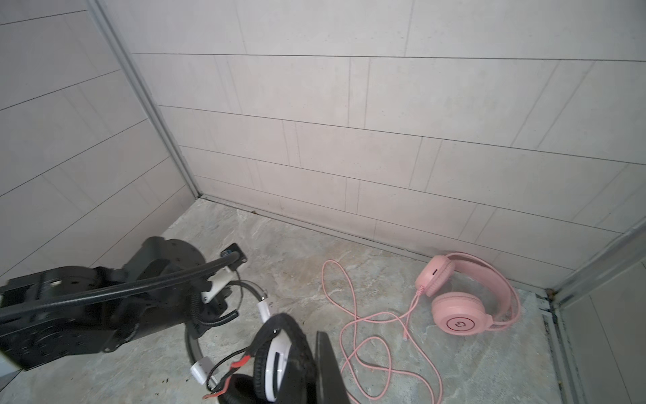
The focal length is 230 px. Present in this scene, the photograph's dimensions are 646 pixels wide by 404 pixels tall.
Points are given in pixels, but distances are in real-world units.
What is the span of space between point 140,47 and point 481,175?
2.924 ft

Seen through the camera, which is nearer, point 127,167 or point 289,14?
point 289,14

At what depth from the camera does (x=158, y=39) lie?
56.9 cm

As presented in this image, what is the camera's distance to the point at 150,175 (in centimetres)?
78.7

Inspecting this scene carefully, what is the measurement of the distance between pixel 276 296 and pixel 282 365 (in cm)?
45.0

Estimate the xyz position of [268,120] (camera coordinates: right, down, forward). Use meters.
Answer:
(-0.113, -0.238, 0.598)

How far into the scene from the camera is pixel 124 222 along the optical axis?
0.75m

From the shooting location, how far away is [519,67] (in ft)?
1.13

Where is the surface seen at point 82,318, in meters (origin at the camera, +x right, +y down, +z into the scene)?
(-0.229, 0.094, 0.227)

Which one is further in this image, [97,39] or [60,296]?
[97,39]

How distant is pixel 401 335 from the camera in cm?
52.5

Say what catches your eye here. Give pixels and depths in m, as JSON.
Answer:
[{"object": "pink headset", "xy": [458, 303], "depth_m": 0.467}]

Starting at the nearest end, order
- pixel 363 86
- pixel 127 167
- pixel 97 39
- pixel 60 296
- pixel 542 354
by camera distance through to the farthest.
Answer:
pixel 60 296
pixel 363 86
pixel 542 354
pixel 97 39
pixel 127 167

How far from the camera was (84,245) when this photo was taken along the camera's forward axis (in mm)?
660

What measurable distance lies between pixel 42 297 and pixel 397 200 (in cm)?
63.0

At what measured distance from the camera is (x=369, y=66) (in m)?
0.42

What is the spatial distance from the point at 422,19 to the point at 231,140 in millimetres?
547

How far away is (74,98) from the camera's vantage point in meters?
0.58
